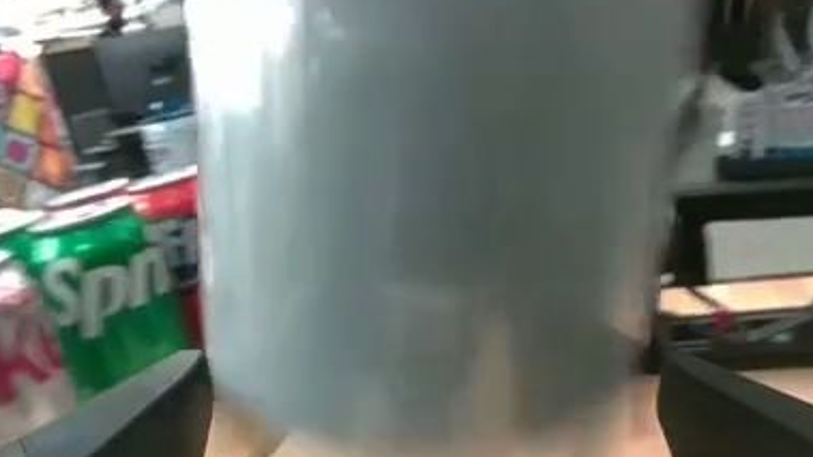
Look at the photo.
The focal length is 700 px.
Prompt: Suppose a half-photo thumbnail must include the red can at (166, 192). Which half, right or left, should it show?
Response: Left

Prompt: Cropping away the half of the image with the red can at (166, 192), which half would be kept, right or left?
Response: Right

